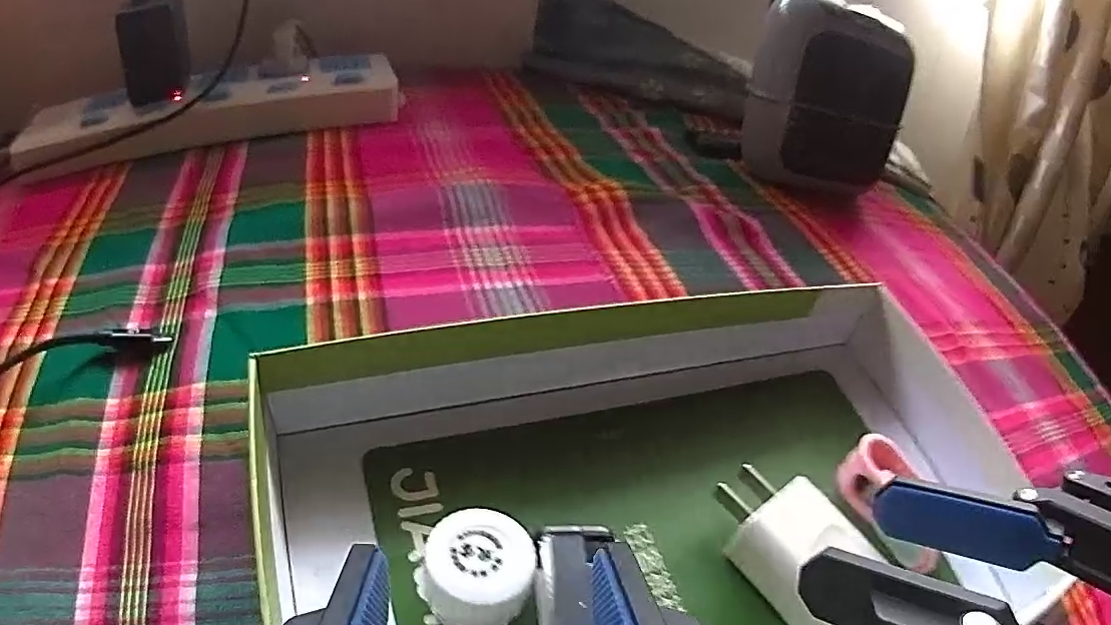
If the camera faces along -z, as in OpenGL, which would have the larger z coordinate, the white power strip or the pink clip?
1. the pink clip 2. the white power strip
1
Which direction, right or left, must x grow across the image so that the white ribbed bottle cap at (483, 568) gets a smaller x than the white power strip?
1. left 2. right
1
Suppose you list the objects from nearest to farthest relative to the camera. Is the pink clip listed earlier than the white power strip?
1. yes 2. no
1
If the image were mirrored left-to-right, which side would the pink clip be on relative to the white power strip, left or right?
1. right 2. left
2
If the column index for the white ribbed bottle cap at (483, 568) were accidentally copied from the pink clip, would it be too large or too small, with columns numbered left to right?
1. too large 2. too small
1
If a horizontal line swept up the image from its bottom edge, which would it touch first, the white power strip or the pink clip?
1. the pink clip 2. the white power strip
1
